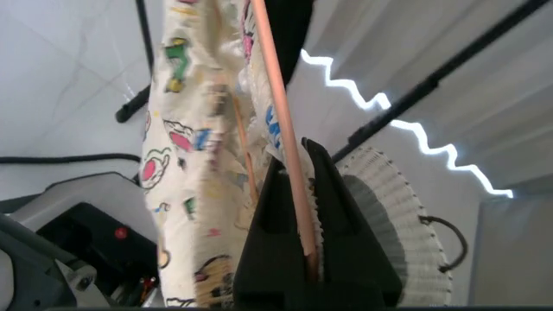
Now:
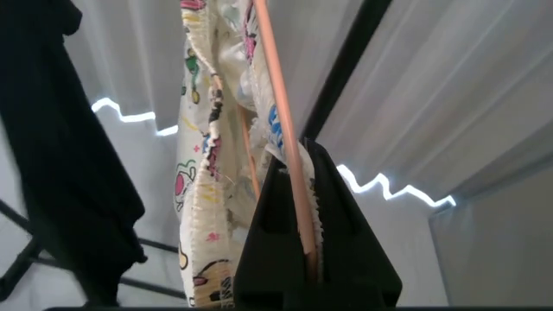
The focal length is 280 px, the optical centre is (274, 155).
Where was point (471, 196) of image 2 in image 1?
[535, 194]
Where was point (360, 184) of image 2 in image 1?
[430, 146]
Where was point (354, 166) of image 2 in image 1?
[431, 127]
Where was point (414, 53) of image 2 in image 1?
out of view
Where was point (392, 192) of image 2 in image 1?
[457, 164]
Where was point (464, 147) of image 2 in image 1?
out of view
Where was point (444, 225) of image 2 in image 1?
[496, 214]
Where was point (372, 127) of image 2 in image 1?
[474, 93]
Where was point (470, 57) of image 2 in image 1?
out of view
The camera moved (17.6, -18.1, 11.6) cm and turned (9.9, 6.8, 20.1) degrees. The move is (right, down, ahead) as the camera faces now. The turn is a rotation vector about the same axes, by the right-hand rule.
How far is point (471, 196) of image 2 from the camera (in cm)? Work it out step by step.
Same point in image 1: (535, 194)
Lens distortion: too large to triangulate
Estimated depth: about 123.3 cm
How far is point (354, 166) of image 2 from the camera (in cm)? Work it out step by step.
Same point in image 1: (431, 127)
Lens distortion: small
Without the rotation = (431, 127) rotated by (-9.9, -6.8, -20.1) degrees = (379, 132)
Shift in y = 132 - 166 = -34 px
Pixels from centre = 132 - 155 = -23 px
Depth = (focal length * move down - pixels from centre * move ahead) / shift = (280 * (-18.1) - (-23) * 11.6) / (-34) = (-5068 - (-266.8)) / (-34) = -4801.2 / (-34) = 141.2 cm
